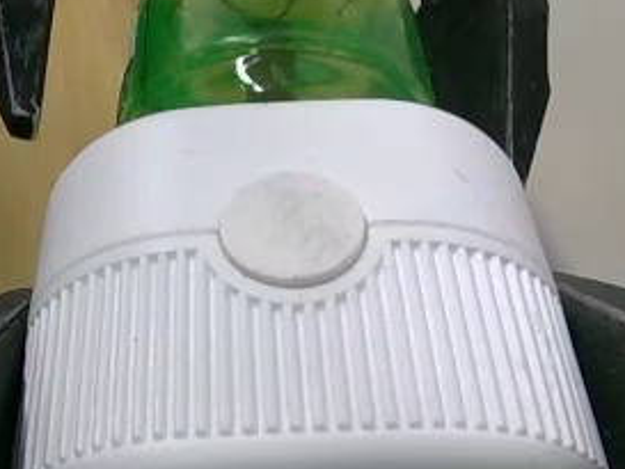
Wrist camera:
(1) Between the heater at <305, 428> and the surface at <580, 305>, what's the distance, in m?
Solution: Best guess: 0.036 m.
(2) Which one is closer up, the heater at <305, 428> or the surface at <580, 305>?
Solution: It looks like the heater at <305, 428> is nearer.
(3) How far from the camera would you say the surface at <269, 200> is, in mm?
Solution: 76 mm or so.
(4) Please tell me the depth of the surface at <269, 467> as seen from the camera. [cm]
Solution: Roughly 6.5 cm.
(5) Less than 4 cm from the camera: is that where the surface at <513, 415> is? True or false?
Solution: false
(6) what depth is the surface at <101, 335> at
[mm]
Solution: Roughly 72 mm.
